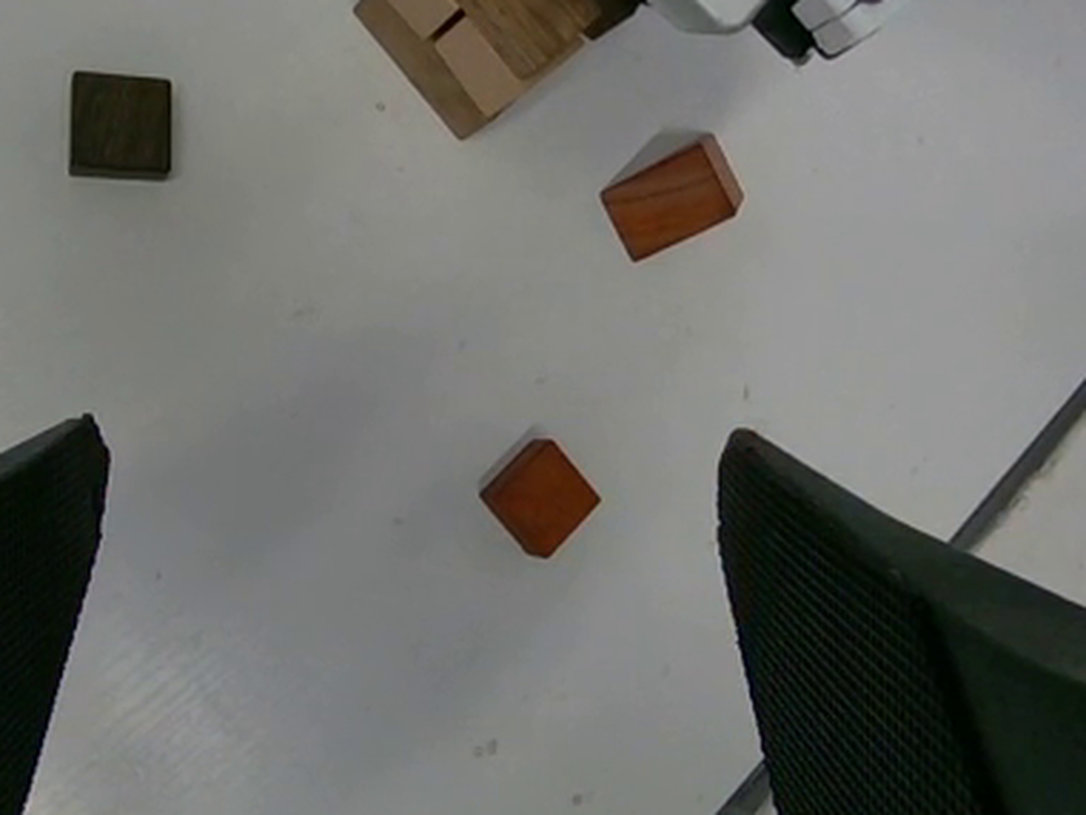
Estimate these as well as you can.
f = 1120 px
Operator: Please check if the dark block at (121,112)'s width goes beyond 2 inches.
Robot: No.
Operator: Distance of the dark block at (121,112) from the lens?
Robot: Around 13.5 inches.
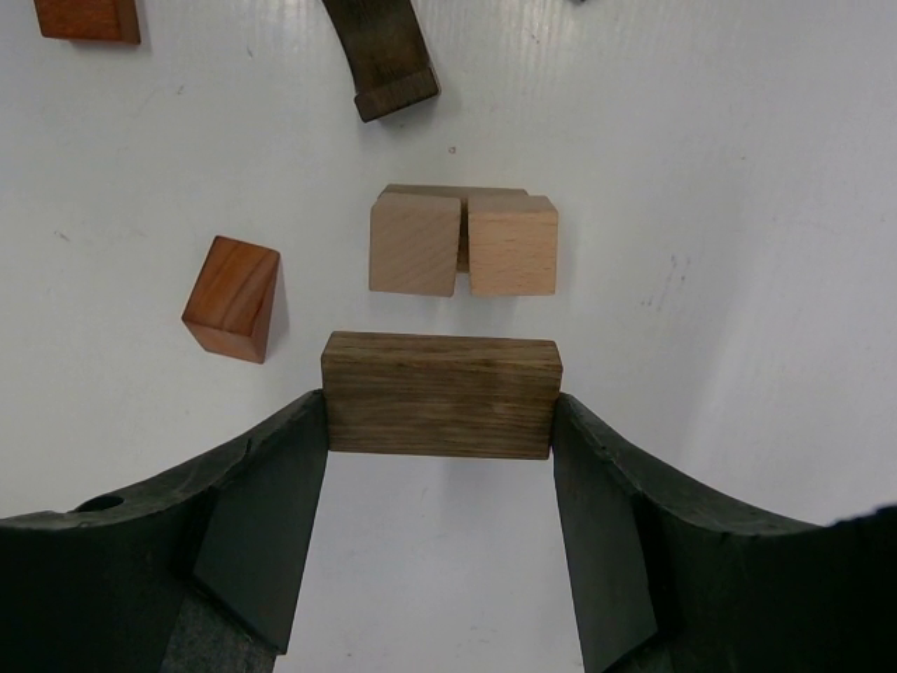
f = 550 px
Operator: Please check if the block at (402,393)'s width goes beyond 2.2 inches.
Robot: No.
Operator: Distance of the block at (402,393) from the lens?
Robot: Around 5.5 inches.
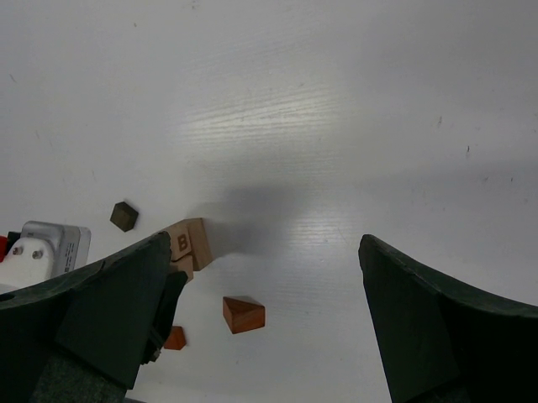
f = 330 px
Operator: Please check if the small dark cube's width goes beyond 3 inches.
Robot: No.
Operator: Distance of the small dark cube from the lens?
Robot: Around 17.4 inches.
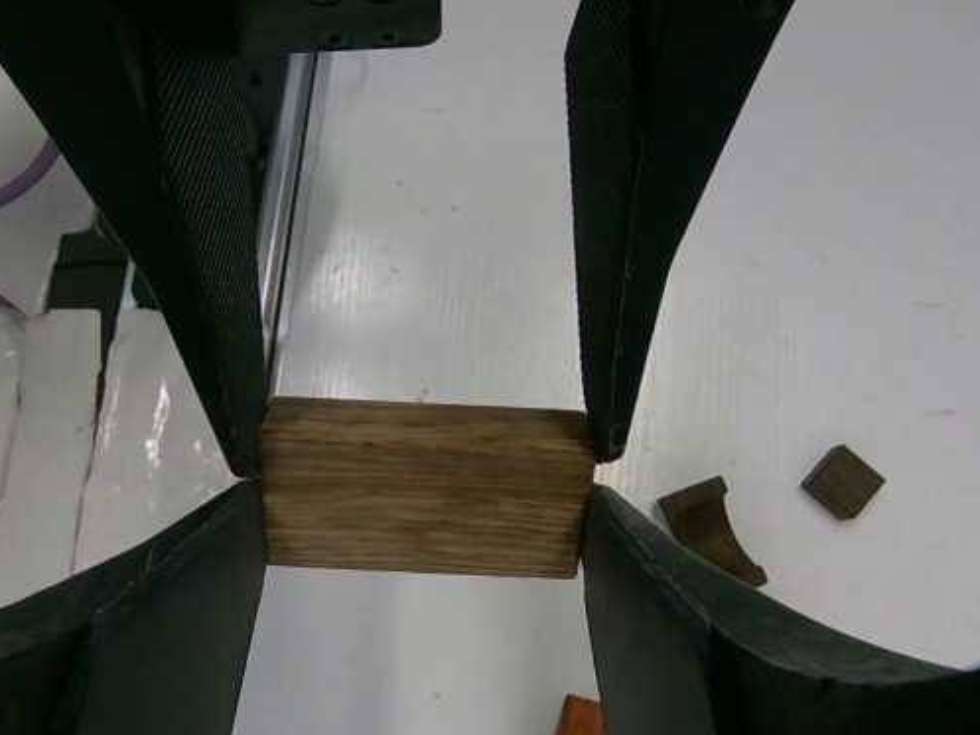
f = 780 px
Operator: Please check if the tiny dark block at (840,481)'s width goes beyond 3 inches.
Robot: No.
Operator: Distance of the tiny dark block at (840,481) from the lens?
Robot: Around 16.5 inches.
